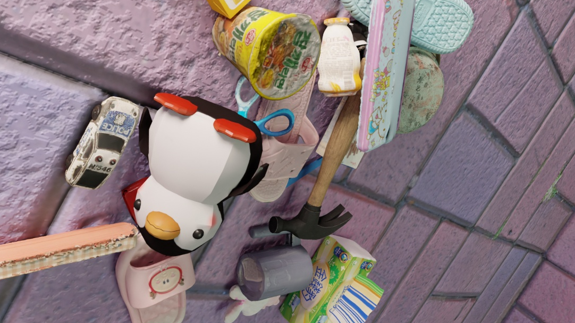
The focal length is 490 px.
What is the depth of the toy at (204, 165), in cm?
58.5
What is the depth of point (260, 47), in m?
0.51
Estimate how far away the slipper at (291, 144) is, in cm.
70.3
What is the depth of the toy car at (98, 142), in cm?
53.8
